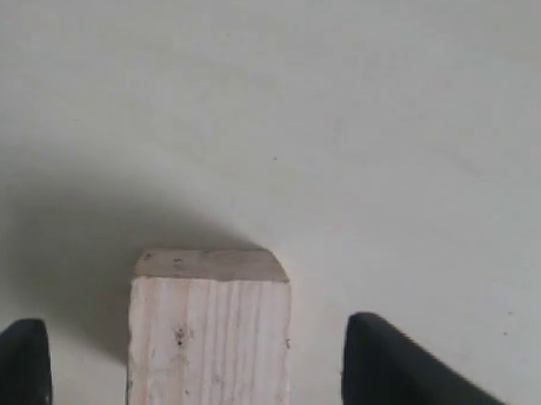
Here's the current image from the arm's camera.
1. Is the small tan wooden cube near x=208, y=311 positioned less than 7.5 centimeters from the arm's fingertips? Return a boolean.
True
